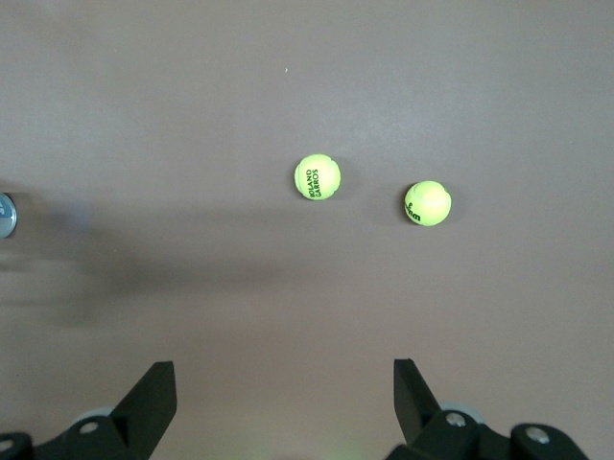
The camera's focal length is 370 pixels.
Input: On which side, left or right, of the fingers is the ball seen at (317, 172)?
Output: Right.
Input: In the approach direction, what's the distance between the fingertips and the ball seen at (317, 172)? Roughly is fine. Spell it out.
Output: Thirty-eight centimetres.
